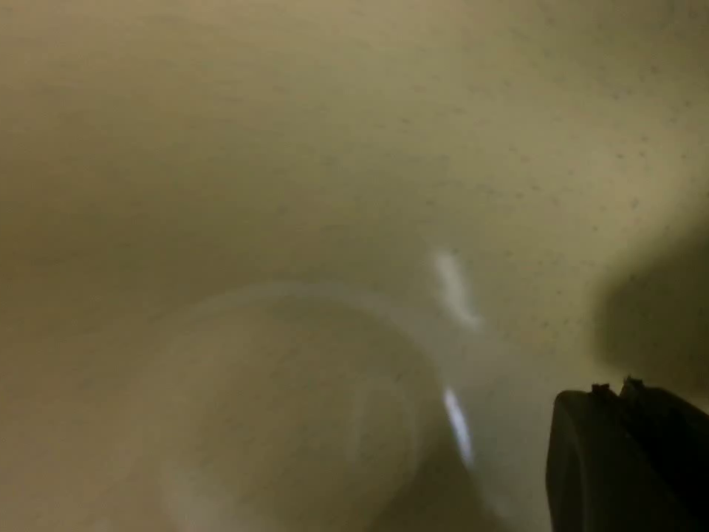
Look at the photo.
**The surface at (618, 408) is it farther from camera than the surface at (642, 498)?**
yes

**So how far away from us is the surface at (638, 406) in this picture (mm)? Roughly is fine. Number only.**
107

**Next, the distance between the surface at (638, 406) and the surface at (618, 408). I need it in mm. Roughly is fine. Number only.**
4

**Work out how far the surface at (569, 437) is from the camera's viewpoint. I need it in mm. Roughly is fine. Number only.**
110

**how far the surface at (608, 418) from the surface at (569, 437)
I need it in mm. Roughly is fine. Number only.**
10

